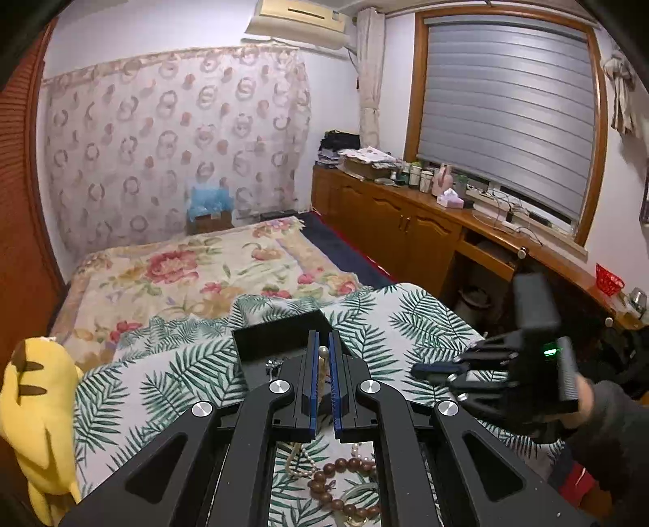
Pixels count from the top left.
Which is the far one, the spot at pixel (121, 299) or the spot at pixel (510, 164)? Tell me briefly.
The more distant is the spot at pixel (510, 164).
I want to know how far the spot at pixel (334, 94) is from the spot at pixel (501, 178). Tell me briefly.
5.3 ft
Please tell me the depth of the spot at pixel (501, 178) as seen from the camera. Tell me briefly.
Roughly 4.1 ft.
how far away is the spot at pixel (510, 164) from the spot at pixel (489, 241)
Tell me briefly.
~1.9 ft
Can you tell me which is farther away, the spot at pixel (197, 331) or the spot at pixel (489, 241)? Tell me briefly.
The spot at pixel (489, 241).
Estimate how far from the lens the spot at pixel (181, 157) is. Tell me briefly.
It's roughly 5.0 ft from the lens.
